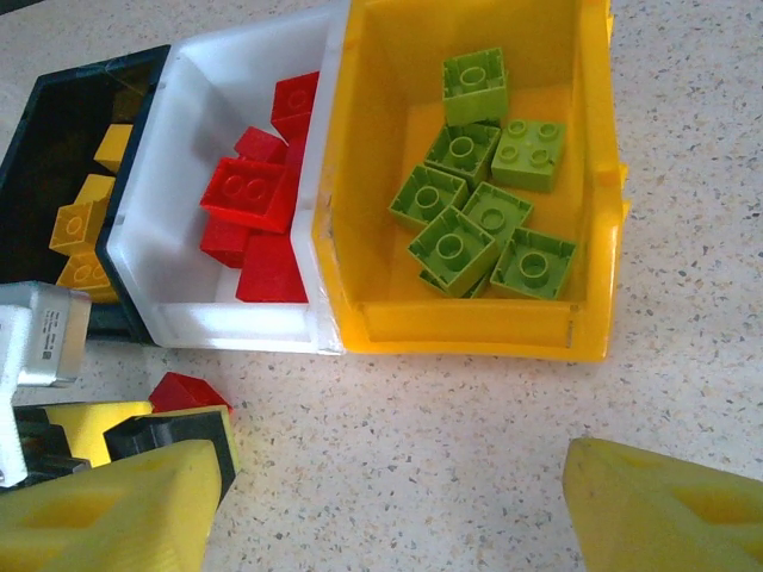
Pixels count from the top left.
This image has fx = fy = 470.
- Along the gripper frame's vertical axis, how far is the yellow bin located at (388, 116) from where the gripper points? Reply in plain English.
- The gripper's vertical error to the yellow bin located at (388, 116), expressed in its own frame, is 44 mm up.
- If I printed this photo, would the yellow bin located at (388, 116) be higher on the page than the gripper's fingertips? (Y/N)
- Y.
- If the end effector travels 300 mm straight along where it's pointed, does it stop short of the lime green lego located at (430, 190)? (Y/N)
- N.
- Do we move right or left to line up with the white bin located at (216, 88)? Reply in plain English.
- Horizontally, the white bin located at (216, 88) is offset from the gripper to the left.
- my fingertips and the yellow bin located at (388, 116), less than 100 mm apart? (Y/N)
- N.
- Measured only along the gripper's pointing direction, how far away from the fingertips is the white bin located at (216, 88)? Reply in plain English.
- Along the tool axis, the white bin located at (216, 88) sits beyond the tool tip by 263 mm.
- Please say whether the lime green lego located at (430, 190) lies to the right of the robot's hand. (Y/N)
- Y.
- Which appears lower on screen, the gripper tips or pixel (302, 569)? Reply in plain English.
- In the photo, pixel (302, 569) appears lower than the gripper tips.
